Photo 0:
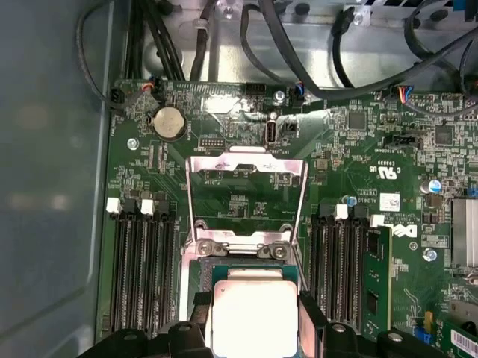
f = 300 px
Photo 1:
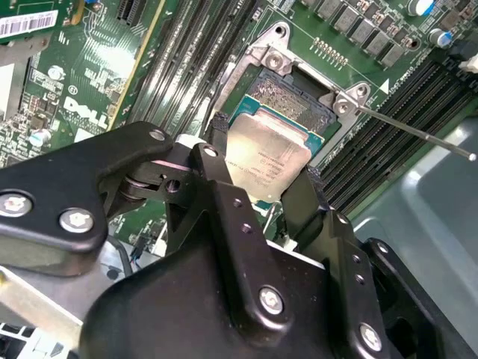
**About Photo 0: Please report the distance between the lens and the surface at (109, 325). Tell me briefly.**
About 0.183 meters from the camera.

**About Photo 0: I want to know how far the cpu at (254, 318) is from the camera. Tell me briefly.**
0.145 meters or so.

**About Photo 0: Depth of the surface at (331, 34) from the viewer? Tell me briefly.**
Approximately 0.212 meters.

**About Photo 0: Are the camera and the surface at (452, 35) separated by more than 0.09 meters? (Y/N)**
Y

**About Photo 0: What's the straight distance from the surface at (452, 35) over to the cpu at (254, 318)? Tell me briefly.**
0.238 meters or so.

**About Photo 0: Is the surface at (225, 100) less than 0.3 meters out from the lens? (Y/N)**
Y

